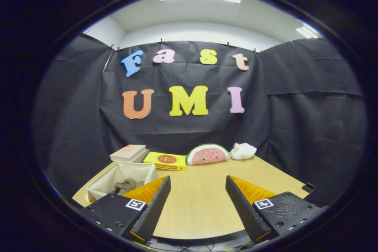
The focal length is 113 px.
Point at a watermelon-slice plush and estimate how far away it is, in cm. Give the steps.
Pixel: (207, 154)
Edge pixels: (187, 155), (228, 151)
Size in the image = √((228 − 187)² + (155 − 151)²) = 41 px
Actual size ≈ 28.4 cm
Depth = focal length × actual size ÷ size in the image = 113 × 28.4 ÷ 41 = 78.3 cm
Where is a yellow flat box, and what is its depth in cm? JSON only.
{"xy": [165, 161], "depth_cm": 67.3}
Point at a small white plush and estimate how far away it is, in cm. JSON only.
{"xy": [242, 151], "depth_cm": 76.1}
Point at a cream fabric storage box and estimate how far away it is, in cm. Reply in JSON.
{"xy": [120, 176], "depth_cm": 37.4}
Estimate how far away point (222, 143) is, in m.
1.097
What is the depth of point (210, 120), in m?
1.055
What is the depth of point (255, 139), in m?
1.109
